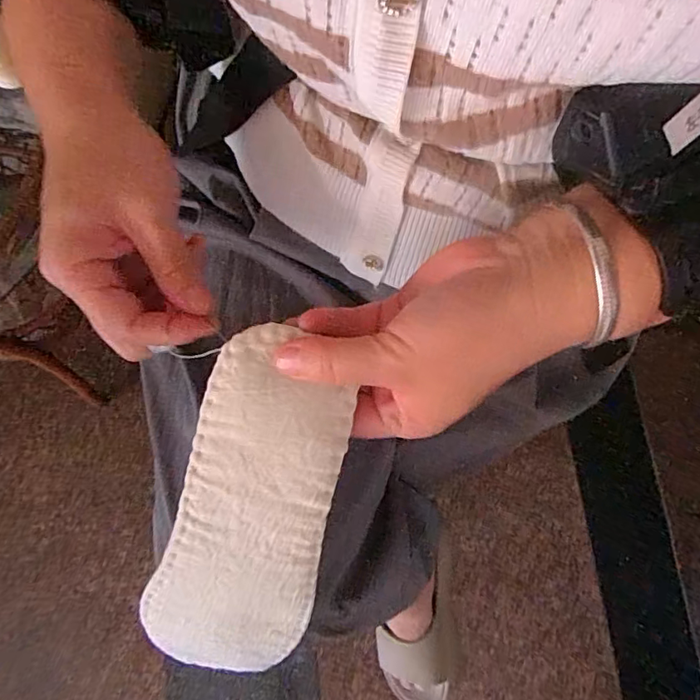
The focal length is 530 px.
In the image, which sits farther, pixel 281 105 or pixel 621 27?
pixel 281 105

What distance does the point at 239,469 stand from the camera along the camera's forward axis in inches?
9.18

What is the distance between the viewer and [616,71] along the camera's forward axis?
15.5 centimetres

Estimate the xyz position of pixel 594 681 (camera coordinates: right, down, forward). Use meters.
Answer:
(0.392, 0.530, 0.845)

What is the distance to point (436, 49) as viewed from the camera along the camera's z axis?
0.558 ft

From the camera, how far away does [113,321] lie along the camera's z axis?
23.4 centimetres

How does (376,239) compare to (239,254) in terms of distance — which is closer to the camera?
(376,239)

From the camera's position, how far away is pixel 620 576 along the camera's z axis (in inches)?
38.37

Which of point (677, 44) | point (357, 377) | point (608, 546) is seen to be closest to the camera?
point (677, 44)

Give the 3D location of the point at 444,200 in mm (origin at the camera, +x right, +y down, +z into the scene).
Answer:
(45, -71, 251)

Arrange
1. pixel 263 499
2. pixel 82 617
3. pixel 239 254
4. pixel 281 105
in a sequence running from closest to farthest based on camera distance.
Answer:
pixel 263 499, pixel 281 105, pixel 239 254, pixel 82 617

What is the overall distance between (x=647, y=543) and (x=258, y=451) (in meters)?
0.98

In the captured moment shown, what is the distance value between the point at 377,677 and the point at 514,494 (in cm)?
37.6

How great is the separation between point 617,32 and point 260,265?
0.23 meters

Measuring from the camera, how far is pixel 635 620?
93.0 cm

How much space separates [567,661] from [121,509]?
783mm

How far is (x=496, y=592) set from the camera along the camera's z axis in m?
0.89

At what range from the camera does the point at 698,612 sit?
860mm

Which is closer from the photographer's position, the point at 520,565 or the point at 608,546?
the point at 520,565

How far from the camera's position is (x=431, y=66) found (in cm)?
17.5

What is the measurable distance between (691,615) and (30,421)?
1178 millimetres

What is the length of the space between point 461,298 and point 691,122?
9.2cm

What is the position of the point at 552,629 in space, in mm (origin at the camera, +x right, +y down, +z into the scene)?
(333, 460, 868)
